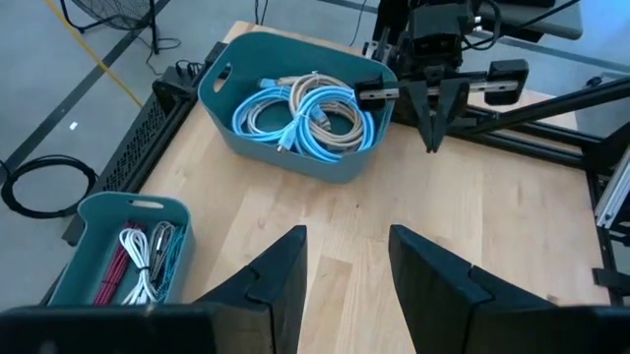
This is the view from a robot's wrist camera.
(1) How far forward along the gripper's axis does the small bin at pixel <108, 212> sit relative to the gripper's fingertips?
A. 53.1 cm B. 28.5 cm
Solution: B
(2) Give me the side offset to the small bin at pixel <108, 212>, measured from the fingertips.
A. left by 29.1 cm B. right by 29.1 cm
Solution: A
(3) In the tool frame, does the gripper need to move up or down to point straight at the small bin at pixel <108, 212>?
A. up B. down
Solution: B
